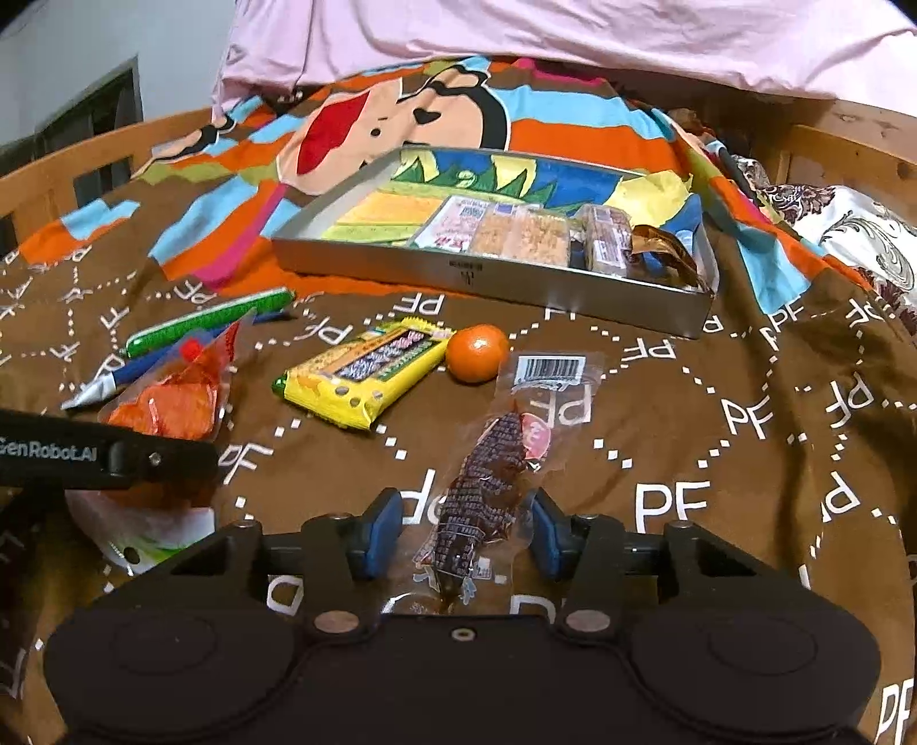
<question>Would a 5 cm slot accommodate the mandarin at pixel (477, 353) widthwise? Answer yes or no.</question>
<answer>Yes</answer>
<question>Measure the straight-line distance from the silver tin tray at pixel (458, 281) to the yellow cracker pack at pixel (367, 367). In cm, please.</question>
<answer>About 11.9 cm</answer>
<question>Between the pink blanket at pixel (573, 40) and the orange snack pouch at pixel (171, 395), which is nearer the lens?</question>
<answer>The orange snack pouch</answer>
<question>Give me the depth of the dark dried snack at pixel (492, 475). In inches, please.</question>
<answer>About 5.6 in</answer>
